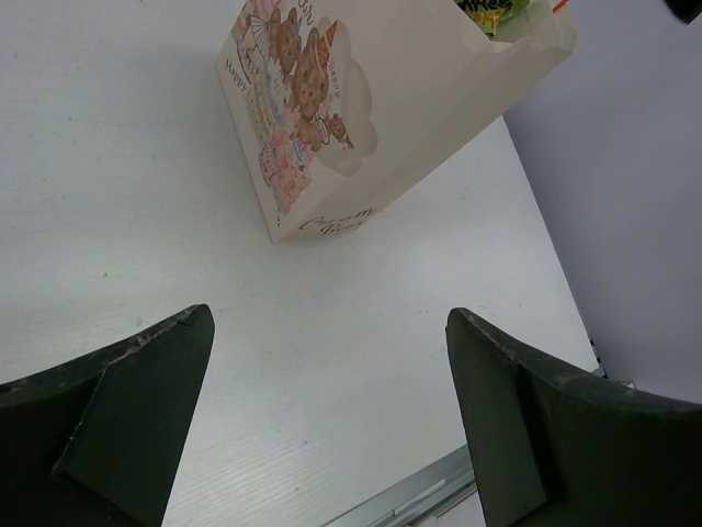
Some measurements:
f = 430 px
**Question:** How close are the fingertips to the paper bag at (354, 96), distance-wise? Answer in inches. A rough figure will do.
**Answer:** 8 inches

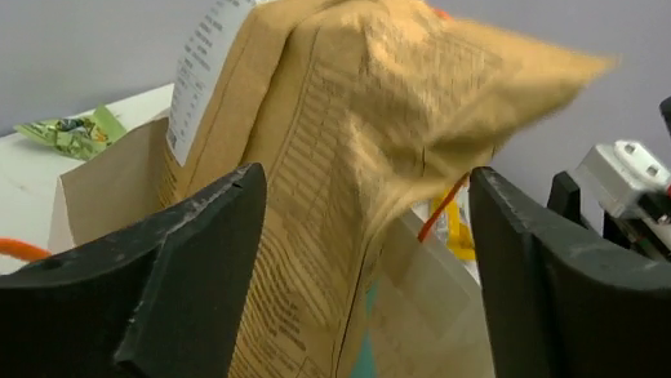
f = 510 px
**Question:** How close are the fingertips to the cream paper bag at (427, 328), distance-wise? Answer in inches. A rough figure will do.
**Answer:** 5 inches

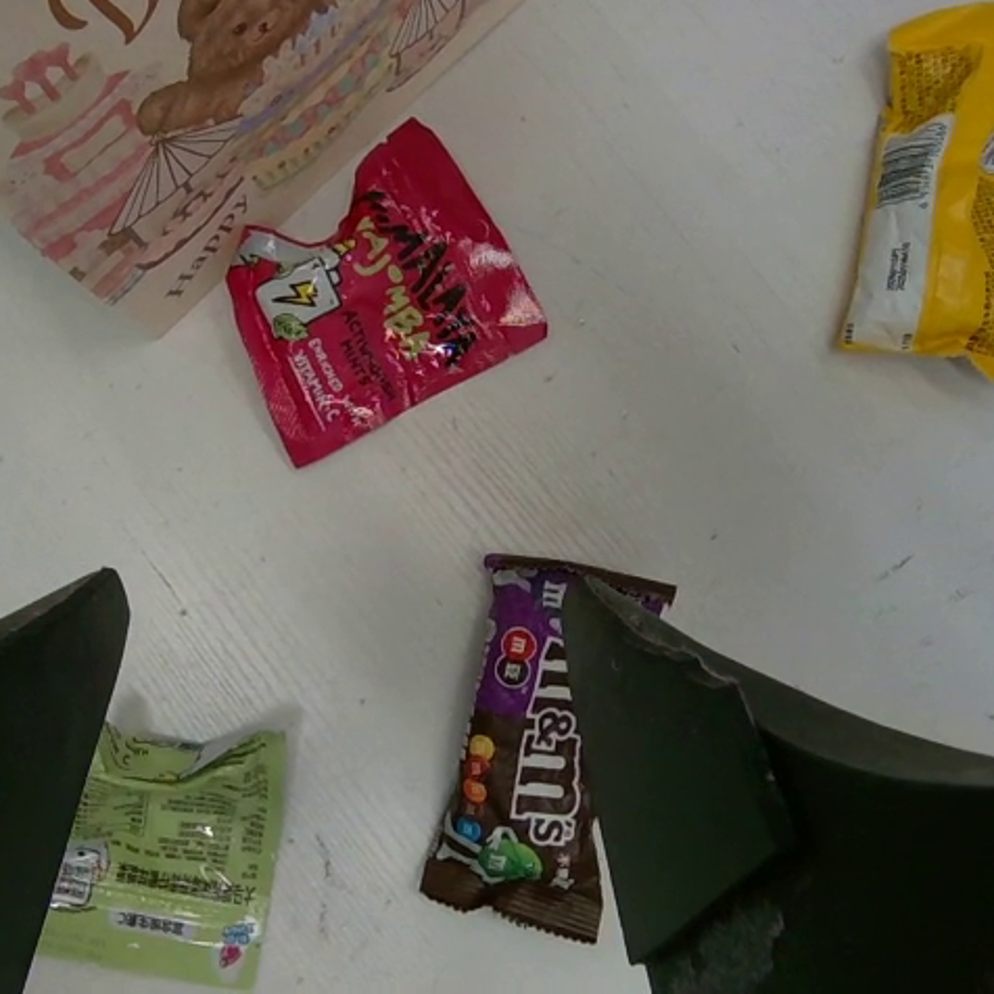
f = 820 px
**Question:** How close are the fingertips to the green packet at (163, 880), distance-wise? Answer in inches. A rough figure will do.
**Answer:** 8 inches

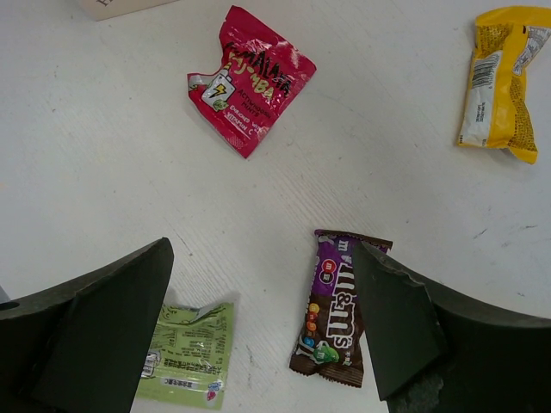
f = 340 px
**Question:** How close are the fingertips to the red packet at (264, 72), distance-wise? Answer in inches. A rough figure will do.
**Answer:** 8 inches

